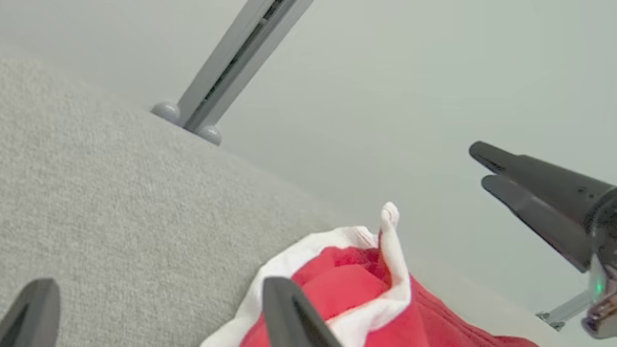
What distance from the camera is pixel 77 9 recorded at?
1.922 ft

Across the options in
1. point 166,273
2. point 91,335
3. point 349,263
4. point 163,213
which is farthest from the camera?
point 349,263

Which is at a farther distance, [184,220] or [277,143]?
[277,143]

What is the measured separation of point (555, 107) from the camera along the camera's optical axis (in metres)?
0.905

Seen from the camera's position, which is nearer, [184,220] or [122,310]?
[122,310]

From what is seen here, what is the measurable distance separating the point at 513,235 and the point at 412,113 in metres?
0.399

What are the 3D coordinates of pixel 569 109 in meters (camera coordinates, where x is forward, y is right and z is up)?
(0.917, 0.385, 0.090)

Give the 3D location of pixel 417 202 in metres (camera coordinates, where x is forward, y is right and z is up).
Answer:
(0.947, 0.178, -0.054)

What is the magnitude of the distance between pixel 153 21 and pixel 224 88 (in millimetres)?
131

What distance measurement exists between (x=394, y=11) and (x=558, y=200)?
0.461 metres

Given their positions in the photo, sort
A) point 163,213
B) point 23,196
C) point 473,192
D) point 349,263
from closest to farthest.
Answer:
point 23,196
point 163,213
point 349,263
point 473,192

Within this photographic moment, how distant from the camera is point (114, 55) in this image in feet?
2.071

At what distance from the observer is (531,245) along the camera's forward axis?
43.93 inches

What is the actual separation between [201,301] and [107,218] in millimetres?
55

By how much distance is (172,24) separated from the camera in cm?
63.7

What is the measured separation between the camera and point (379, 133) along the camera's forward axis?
83.1 cm

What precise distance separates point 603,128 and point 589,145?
3.2cm

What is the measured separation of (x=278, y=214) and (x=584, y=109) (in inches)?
28.83

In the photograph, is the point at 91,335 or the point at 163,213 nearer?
the point at 91,335

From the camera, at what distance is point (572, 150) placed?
979 mm

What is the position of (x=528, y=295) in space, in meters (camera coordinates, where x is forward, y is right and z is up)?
(1.220, 0.464, -0.268)

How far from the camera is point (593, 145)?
3.235 ft

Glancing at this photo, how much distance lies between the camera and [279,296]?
97mm
